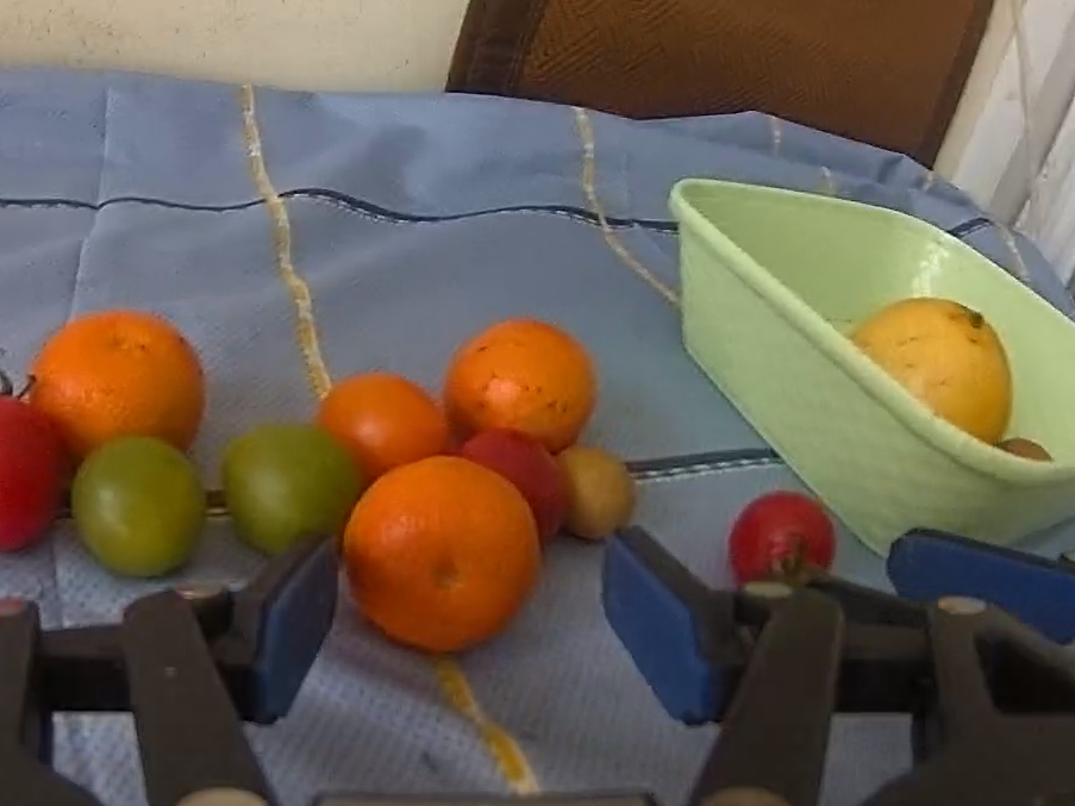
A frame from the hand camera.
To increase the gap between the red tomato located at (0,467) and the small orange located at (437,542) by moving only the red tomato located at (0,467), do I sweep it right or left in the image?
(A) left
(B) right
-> A
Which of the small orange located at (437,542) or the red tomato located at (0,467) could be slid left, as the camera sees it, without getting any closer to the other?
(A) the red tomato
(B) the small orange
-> A
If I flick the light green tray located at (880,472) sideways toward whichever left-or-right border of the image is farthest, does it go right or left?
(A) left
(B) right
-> A
